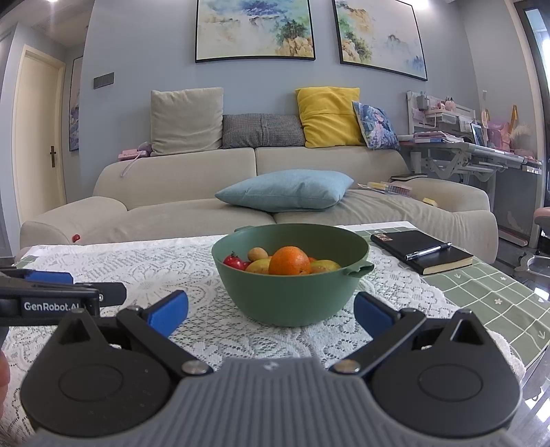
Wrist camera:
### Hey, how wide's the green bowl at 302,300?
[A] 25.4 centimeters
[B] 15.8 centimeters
[B] 15.8 centimeters

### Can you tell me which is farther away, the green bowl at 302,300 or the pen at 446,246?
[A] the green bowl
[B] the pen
[B] the pen

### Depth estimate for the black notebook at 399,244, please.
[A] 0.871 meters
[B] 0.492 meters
[B] 0.492 meters

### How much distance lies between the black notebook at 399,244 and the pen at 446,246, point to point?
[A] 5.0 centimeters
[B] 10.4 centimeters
[B] 10.4 centimeters

